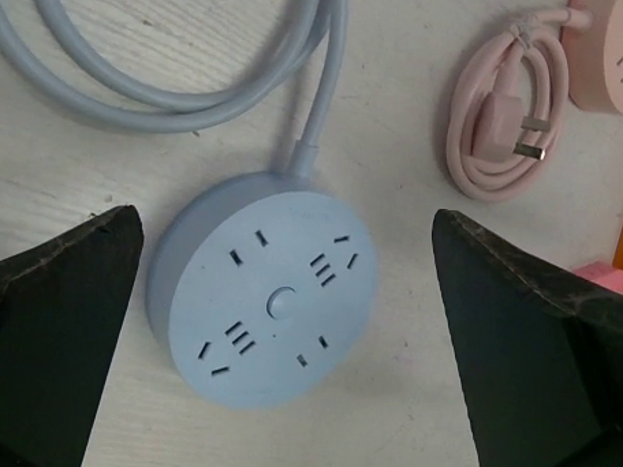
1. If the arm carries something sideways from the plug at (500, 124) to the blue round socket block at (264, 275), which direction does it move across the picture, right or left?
Left.
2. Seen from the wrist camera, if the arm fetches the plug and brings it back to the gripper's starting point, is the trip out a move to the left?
No.
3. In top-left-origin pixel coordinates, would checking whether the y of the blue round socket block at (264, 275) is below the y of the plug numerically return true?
No.
